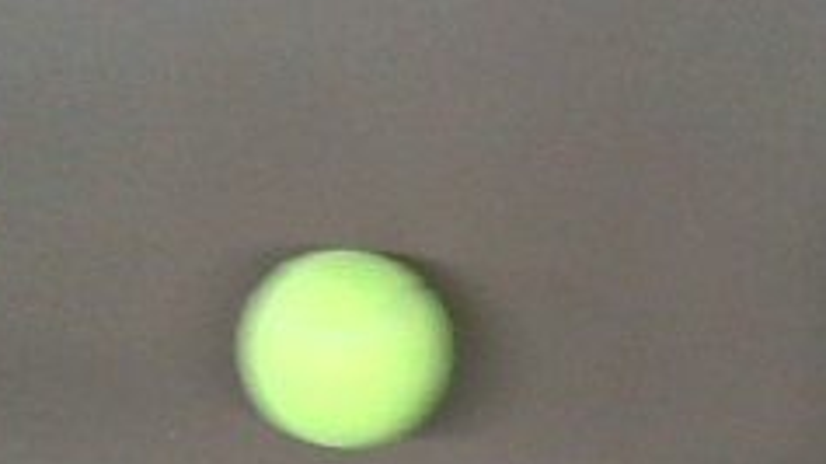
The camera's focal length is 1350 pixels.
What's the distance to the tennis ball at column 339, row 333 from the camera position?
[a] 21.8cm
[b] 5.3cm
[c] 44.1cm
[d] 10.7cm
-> c
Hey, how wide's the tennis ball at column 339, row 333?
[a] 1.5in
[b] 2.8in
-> b
